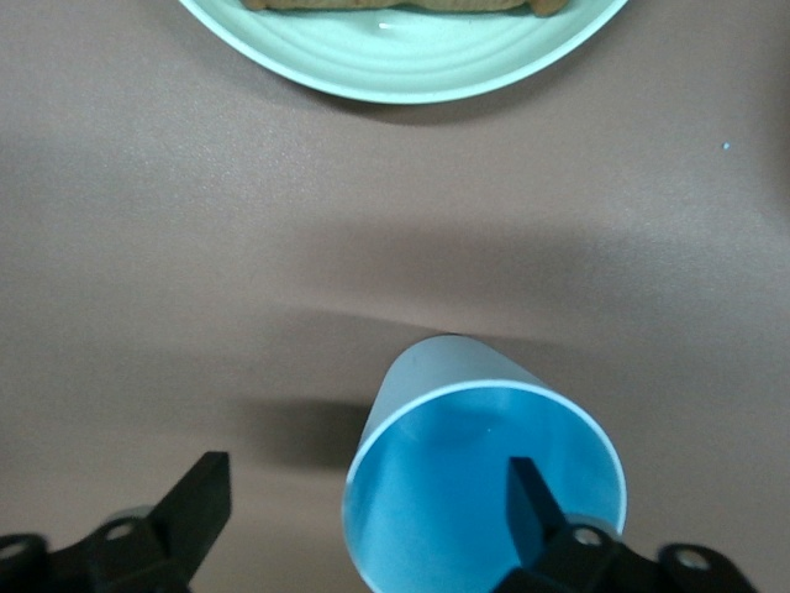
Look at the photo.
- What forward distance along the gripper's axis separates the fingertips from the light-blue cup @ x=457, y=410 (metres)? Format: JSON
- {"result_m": 0.046}
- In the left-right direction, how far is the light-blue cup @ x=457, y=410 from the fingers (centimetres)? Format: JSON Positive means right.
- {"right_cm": 3.6}
